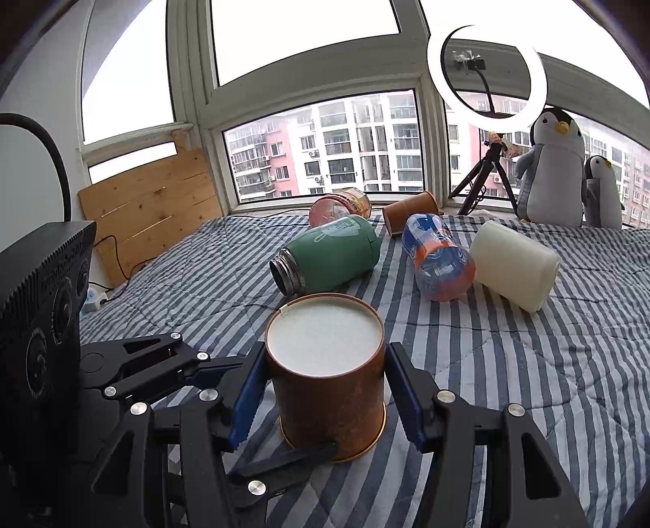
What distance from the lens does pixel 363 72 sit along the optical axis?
43.2cm

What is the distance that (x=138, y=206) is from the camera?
0.520 metres

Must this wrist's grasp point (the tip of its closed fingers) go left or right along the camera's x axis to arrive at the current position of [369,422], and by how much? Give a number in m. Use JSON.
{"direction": "right", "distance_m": 0.023}

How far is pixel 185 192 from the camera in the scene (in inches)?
25.97

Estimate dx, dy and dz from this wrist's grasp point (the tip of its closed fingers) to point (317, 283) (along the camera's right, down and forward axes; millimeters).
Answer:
(-9, -35, 150)

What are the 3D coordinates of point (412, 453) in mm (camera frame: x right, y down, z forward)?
(55, 107, 124)

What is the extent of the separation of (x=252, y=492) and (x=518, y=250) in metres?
0.279

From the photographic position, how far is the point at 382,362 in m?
0.109

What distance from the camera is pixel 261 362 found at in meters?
0.104

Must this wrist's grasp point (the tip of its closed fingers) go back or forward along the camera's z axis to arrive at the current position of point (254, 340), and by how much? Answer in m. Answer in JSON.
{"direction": "forward", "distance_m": 0.116}

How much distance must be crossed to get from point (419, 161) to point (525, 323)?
1.723 feet

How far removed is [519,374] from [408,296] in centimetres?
14.9

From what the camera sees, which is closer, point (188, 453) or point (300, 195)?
point (188, 453)

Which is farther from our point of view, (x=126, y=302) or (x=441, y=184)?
(x=441, y=184)

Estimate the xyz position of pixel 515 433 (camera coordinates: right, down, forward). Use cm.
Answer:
(5.8, 4.7, 4.9)

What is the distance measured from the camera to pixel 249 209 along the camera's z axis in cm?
79.7

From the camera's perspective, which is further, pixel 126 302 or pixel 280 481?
pixel 126 302

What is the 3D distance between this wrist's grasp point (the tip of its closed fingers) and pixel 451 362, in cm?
11.9

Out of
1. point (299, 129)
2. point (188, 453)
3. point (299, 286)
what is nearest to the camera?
point (188, 453)

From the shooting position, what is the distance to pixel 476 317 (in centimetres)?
21.9

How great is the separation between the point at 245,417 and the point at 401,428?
0.112 metres

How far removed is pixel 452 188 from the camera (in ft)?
1.817

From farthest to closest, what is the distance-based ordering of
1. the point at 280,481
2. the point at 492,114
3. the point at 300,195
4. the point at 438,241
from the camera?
the point at 300,195 > the point at 492,114 > the point at 438,241 > the point at 280,481

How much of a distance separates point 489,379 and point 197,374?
0.205 m

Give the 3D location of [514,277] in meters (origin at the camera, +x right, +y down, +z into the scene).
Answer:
(0.190, -0.005, 0.201)

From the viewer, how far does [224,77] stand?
0.565 metres

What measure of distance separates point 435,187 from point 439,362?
19.27 inches
